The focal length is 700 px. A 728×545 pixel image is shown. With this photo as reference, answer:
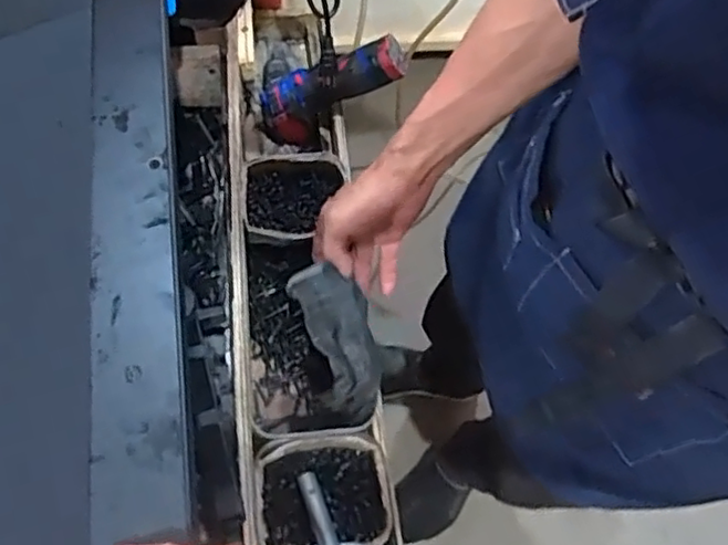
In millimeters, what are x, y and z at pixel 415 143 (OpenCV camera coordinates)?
(40, -108, 573)

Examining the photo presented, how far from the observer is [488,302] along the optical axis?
707 millimetres

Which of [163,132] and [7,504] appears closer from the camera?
[163,132]

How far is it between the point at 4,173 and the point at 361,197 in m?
0.328

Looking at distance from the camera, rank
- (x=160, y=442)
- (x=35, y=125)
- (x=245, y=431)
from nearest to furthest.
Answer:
1. (x=160, y=442)
2. (x=35, y=125)
3. (x=245, y=431)

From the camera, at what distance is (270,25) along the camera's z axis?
0.959 meters

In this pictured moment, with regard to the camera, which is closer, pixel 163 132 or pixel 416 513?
pixel 163 132

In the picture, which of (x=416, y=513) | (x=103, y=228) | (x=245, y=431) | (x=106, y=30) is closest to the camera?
(x=103, y=228)

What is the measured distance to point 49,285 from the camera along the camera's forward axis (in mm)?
676

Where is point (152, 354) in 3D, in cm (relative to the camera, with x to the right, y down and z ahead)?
(-13.5, 5.0, 43.7)

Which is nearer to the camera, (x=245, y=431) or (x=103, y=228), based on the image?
(x=103, y=228)

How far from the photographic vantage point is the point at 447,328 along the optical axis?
1229mm

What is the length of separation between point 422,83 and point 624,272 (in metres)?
1.136

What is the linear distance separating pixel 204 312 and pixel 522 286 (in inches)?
14.17

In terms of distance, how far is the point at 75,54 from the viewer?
55.5 centimetres

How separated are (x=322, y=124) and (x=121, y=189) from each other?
0.474 metres

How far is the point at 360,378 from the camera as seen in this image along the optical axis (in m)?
0.647

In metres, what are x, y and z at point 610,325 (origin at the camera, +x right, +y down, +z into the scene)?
(0.151, 0.030, 0.464)

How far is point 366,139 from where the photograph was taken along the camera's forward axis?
1.570 m

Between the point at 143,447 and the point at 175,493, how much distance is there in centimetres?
3.2

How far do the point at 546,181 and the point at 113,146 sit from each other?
0.312 metres

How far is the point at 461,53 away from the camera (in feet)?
1.689

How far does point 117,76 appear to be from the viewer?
0.502 meters
